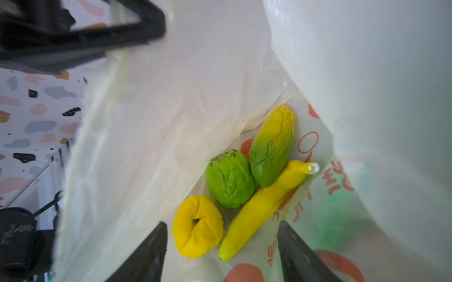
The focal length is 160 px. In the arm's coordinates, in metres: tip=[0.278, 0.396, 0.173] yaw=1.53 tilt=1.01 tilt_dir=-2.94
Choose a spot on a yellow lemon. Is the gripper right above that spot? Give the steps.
Yellow lemon: pixel (198, 227)
Going straight down, the gripper lands at: (255, 230)
Offset right in the image ≈ -0.065 m
Offset up in the image ≈ 0.003 m
Image right, in the arm's axes = (cos(yaw), sin(yaw)) = (cos(1.53), sin(1.53)) = (0.041, 0.999)
Image up, in the arm's axes = (-sin(yaw), cos(yaw)) = (-0.999, 0.041)
Move = offset right · image right + offset up · image up = -0.065 · (0.041, 0.999) + 0.003 · (-0.999, 0.041) = (-0.006, -0.065) m
New position = tip + move = (0.278, 0.396) + (-0.006, -0.065) = (0.272, 0.331) m
Distance to move = √((-0.006)² + (-0.065)²) = 0.065 m
Lined up (within 0.02 m)? 0.065 ≥ 0.02, so no
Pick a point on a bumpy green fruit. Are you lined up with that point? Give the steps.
Bumpy green fruit: pixel (228, 181)
Going straight down, the gripper lands at: (255, 230)
Offset right in the image ≈ -0.023 m
Offset up in the image ≈ 0.051 m
Image right, in the arm's axes = (cos(yaw), sin(yaw)) = (cos(1.53), sin(1.53)) = (0.041, 0.999)
Image up, in the arm's axes = (-sin(yaw), cos(yaw)) = (-0.999, 0.041)
Move = offset right · image right + offset up · image up = -0.023 · (0.041, 0.999) + 0.051 · (-0.999, 0.041) = (-0.052, -0.021) m
New position = tip + move = (0.278, 0.396) + (-0.052, -0.021) = (0.226, 0.375) m
Distance to move = √((-0.052)² + (-0.021)²) = 0.056 m
Lined up (within 0.02 m)? 0.056 ≥ 0.02, so no
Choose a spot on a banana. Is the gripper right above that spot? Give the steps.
Banana: pixel (264, 209)
Going straight down, the gripper lands at: (255, 230)
Offset right in the image ≈ 0.013 m
Offset up in the image ≈ 0.022 m
Image right, in the arm's axes = (cos(yaw), sin(yaw)) = (cos(1.53), sin(1.53)) = (0.041, 0.999)
Image up, in the arm's axes = (-sin(yaw), cos(yaw)) = (-0.999, 0.041)
Move = offset right · image right + offset up · image up = 0.013 · (0.041, 0.999) + 0.022 · (-0.999, 0.041) = (-0.021, 0.014) m
New position = tip + move = (0.278, 0.396) + (-0.021, 0.014) = (0.257, 0.410) m
Distance to move = √((-0.021)² + 0.014²) = 0.025 m
Lined up (within 0.02 m)? 0.025 ≥ 0.02, so no
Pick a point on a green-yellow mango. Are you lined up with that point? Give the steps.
Green-yellow mango: pixel (271, 146)
Going straight down, the gripper lands at: (255, 230)
Offset right in the image ≈ 0.035 m
Offset up in the image ≈ 0.085 m
Image right, in the arm's axes = (cos(yaw), sin(yaw)) = (cos(1.53), sin(1.53)) = (0.041, 0.999)
Image up, in the arm's axes = (-sin(yaw), cos(yaw)) = (-0.999, 0.041)
Move = offset right · image right + offset up · image up = 0.035 · (0.041, 0.999) + 0.085 · (-0.999, 0.041) = (-0.083, 0.038) m
New position = tip + move = (0.278, 0.396) + (-0.083, 0.038) = (0.195, 0.434) m
Distance to move = √((-0.083)² + 0.038²) = 0.091 m
Lined up (within 0.02 m)? 0.091 ≥ 0.02, so no
